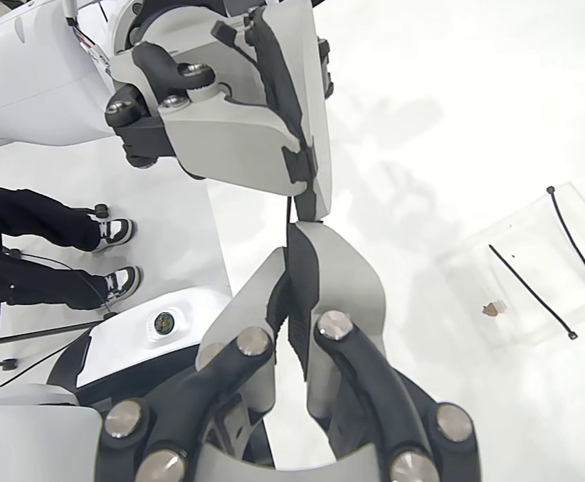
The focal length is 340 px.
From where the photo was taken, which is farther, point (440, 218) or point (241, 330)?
point (440, 218)

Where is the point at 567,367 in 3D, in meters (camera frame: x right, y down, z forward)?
(0.215, 0.100, 0.259)

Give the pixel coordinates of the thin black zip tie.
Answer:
(290, 210)

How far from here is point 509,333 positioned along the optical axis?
28.0cm

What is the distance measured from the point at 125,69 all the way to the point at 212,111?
2.43 inches

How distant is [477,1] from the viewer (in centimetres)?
33.3

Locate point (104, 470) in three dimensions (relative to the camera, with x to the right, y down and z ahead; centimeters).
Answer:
(-3.6, 4.4, 6.7)

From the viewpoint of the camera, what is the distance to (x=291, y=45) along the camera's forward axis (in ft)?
0.28

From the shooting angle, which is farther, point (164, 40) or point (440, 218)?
point (440, 218)

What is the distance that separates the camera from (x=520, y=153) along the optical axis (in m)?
0.30

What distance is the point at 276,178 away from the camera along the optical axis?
0.314 ft

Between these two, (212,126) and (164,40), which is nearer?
(212,126)

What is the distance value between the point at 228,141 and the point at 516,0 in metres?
0.40

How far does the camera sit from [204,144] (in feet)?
0.33

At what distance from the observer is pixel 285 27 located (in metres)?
0.08

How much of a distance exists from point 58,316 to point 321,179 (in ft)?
4.70

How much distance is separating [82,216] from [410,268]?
111.5 centimetres

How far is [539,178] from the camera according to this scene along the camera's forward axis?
0.29 m
